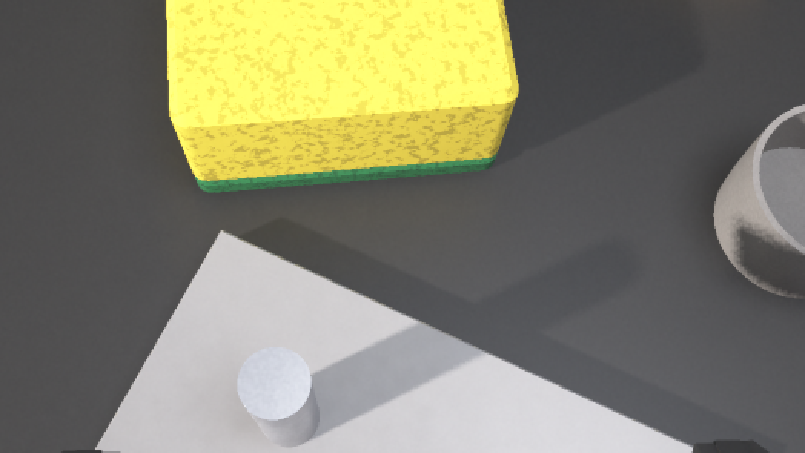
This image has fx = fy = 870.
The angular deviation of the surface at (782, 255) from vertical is 1°.
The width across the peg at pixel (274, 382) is 0.5 in.
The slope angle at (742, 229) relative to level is 87°.
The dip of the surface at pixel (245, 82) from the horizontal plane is 0°.
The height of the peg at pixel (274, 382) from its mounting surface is 1.5 in.
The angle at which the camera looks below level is 69°.
